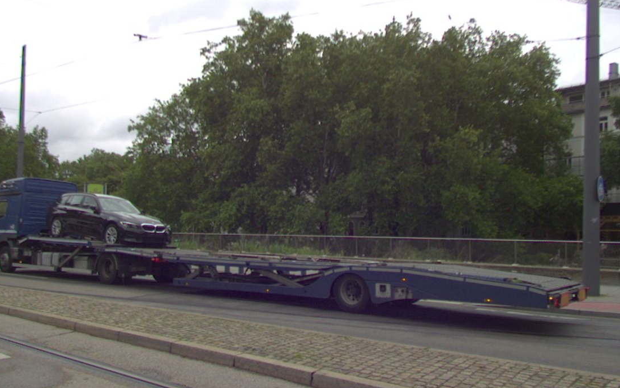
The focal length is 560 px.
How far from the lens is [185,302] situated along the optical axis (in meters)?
11.4

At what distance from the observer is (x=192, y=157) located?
6673 cm

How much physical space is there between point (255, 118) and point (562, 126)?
97.5 ft

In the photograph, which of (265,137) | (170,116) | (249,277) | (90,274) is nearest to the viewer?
(249,277)

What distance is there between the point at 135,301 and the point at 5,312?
113 inches

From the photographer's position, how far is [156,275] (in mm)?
14031

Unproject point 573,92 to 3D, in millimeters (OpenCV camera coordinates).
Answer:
(29289, -10977, 66015)

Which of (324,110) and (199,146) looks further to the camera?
(199,146)

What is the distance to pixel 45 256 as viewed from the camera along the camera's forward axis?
16331mm

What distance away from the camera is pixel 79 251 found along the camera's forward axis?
49.7 ft

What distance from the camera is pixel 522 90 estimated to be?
55076 mm

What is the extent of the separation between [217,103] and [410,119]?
21209 mm

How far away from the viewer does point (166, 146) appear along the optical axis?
60.5m

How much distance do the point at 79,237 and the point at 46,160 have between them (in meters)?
67.1

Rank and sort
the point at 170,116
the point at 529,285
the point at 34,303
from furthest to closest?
the point at 170,116, the point at 34,303, the point at 529,285

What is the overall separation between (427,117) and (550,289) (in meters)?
41.2

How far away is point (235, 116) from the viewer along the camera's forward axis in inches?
2220

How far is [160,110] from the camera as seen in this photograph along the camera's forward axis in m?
65.3

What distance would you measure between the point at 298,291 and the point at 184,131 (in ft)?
192

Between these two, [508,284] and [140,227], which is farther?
[140,227]

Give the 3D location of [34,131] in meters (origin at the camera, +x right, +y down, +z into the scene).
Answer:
(-37.83, -8.35, 75.31)

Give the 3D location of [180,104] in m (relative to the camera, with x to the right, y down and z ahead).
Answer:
(-14.94, -10.02, 64.56)

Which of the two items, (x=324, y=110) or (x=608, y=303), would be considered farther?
(x=324, y=110)
